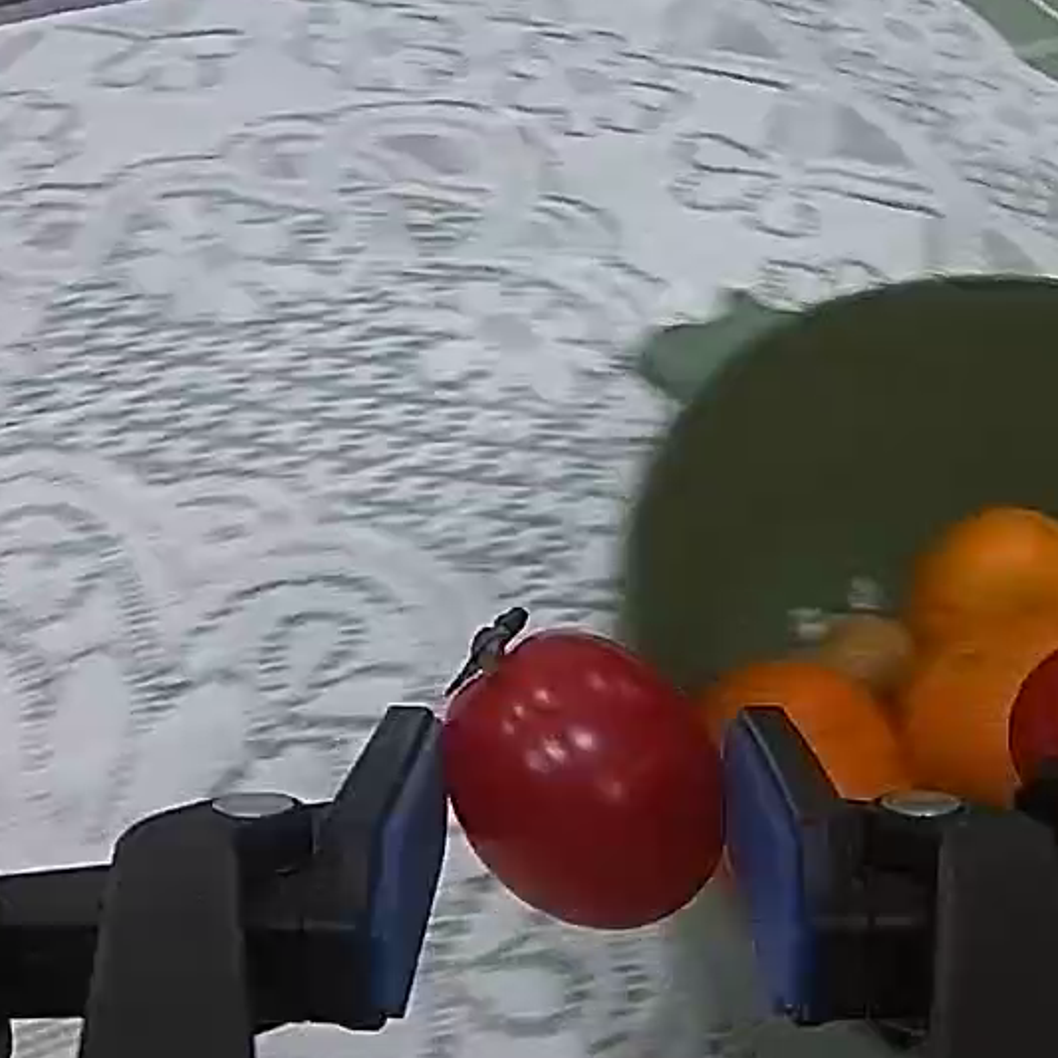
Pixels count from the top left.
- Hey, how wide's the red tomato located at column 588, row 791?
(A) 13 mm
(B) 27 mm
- B
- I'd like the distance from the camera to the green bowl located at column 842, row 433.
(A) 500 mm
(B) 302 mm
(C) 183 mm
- B
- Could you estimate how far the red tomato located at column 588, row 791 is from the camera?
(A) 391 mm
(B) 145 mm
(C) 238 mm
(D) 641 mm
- B
